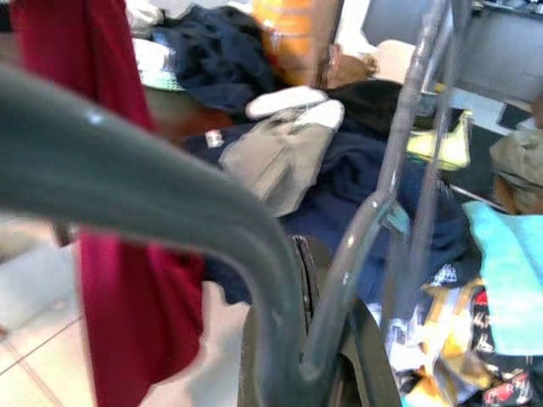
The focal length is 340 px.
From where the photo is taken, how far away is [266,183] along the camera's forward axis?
0.384 meters

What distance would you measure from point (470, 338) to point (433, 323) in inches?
1.86

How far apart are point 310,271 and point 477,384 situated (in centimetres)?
47.8

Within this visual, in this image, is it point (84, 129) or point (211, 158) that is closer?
point (84, 129)

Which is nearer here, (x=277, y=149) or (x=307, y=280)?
(x=307, y=280)

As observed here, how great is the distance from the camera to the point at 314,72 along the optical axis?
0.829m

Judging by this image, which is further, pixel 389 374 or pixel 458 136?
pixel 458 136

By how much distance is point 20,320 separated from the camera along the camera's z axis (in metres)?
1.066

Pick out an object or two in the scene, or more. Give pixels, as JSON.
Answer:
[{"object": "grey hanger", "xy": [255, 255]}]

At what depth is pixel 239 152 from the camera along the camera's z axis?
1.381 ft

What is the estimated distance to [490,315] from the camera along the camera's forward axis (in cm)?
41.9

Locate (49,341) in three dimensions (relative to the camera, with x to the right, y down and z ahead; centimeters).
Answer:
(-66.2, 41.6, 102.7)

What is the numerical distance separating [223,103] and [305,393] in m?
0.651

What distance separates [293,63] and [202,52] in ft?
0.802

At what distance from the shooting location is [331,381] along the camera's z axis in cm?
6.6

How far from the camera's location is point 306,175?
1.286 ft

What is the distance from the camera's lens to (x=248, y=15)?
2.544 ft

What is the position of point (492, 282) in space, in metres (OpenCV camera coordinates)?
(0.283, 0.103, 0.438)
